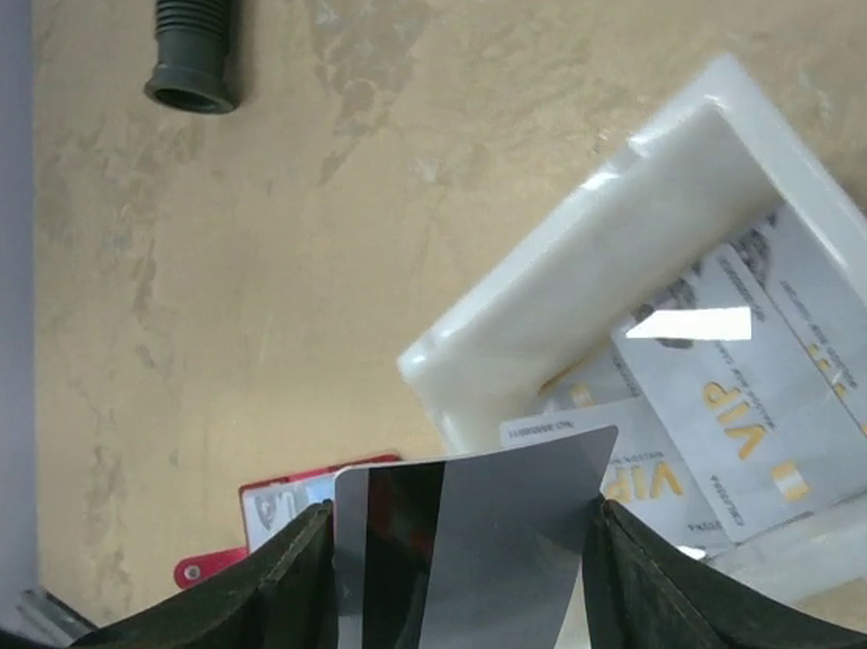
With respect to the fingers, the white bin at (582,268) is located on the right.
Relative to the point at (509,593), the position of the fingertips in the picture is higher.
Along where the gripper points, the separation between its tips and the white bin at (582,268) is 3.3 in.
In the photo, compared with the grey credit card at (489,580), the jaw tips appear higher.
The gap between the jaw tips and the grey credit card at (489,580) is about 1.0 in.
